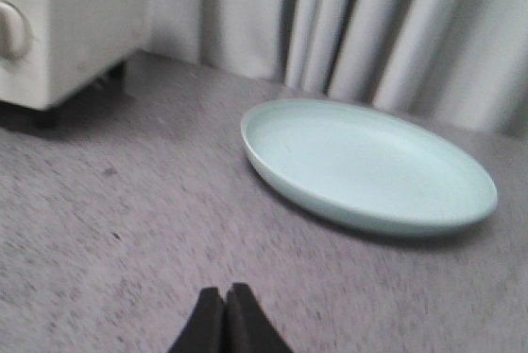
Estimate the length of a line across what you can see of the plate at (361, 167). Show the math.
Real size ≈ 19.6 cm
Opposite edges: (241, 128), (491, 211)
Apparent size = √((491 - 241)² + (211 - 128)²) = 263 px
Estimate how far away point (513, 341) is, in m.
0.26
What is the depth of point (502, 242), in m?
0.35
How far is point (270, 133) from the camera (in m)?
0.42
